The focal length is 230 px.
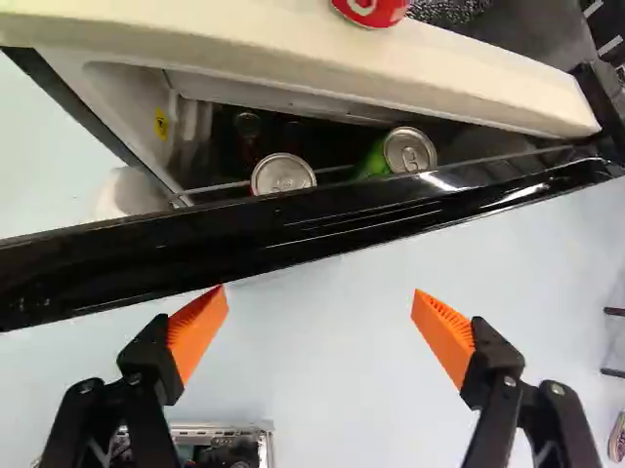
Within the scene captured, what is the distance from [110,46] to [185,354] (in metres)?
0.185

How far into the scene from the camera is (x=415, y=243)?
1.065m

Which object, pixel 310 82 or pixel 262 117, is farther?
pixel 262 117

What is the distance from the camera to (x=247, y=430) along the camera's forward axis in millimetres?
723

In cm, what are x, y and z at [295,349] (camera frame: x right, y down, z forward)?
(-9.4, 38.7, 84.8)

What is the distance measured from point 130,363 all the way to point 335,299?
2.777 feet

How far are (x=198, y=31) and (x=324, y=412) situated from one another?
3.336 ft

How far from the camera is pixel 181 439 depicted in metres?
0.670

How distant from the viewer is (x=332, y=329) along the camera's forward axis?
897 mm

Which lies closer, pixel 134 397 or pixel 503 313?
pixel 134 397

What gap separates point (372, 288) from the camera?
3.184 ft

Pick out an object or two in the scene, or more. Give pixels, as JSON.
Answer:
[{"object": "silver-topped can", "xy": [284, 175]}, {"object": "red can", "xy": [371, 9]}, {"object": "green can", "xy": [410, 150]}]

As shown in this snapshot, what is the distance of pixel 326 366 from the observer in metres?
0.865

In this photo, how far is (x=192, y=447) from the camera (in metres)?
0.679

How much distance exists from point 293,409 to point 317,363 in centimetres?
17.0

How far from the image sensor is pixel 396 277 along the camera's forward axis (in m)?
1.009

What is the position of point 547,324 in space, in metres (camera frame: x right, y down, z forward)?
(1.168, 0.420, 1.182)

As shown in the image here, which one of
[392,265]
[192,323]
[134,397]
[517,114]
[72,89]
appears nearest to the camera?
[134,397]
